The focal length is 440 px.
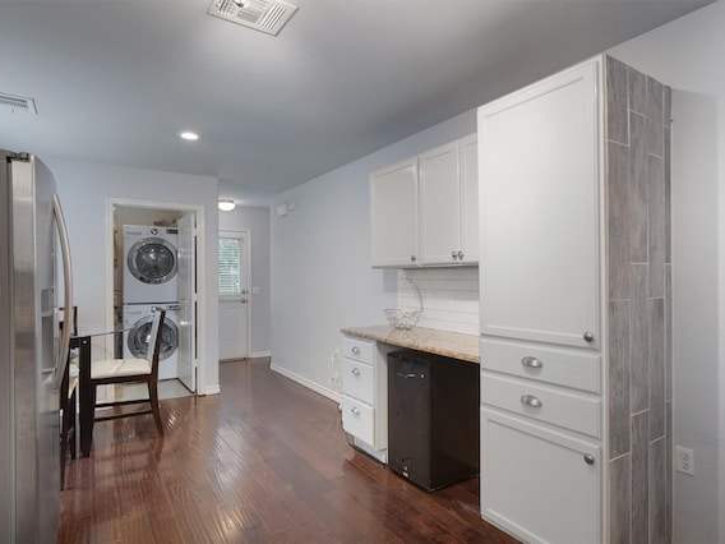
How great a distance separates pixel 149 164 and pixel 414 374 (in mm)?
3477

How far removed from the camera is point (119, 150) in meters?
4.02

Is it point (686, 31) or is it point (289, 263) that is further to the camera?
point (289, 263)

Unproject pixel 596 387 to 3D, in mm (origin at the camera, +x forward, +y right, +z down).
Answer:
(1688, 905, 446)

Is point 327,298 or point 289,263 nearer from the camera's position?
point 327,298

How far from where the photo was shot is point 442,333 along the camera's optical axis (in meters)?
3.16

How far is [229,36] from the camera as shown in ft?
6.93

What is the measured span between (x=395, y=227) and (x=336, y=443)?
171cm

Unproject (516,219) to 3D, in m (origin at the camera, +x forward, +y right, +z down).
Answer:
(2.03, 0.71, -0.24)

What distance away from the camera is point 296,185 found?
5.45m

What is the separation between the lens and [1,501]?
142 centimetres

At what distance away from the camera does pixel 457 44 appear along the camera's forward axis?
2170mm

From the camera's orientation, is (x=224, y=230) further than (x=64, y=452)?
Yes

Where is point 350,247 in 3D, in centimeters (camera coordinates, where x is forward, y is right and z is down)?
(440, -12, -25)

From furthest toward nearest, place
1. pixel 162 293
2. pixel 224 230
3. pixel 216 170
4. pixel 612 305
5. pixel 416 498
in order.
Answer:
pixel 224 230 > pixel 162 293 > pixel 216 170 > pixel 416 498 > pixel 612 305

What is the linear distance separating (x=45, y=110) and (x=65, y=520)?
2.55 m

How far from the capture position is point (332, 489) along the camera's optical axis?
2.69 meters

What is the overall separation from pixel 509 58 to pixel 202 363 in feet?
13.8

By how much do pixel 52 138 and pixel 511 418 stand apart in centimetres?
401

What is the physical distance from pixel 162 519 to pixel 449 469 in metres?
1.63

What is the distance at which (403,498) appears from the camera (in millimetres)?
2579

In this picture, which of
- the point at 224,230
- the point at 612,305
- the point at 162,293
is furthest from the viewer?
the point at 224,230

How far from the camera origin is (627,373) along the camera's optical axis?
1.75 m
